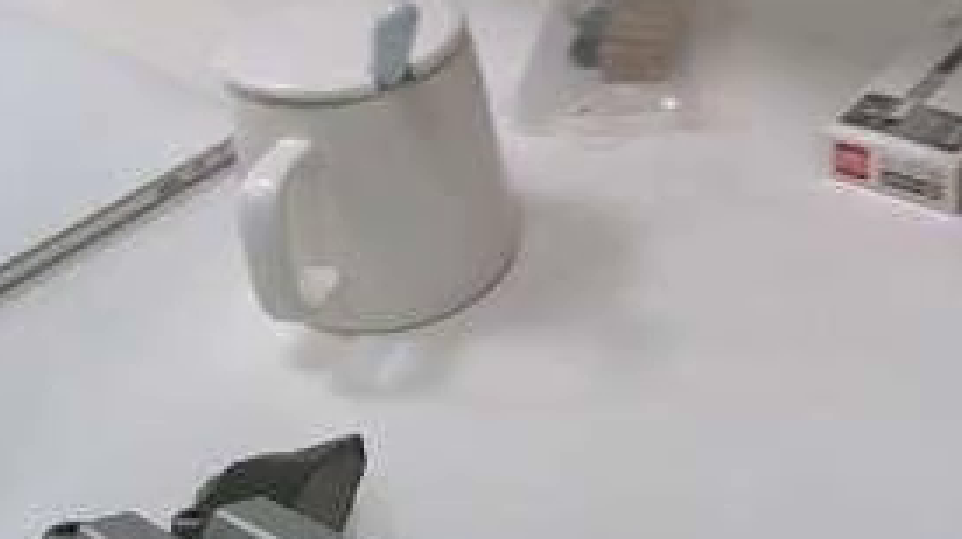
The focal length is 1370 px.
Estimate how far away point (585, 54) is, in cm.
61.4
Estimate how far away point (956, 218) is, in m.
0.502
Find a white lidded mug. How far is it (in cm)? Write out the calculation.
Pixel: (369, 194)
Edges: (317, 1), (410, 327)
Size in pixels = sqrt((410 - 317)^2 + (327 - 1)^2) = 339 px
Actual size ≈ 11.8 cm
Depth = focal length * actual size / size in pixels = 1370 * 11.8 / 339 = 47.7 cm
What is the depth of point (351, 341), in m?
0.470
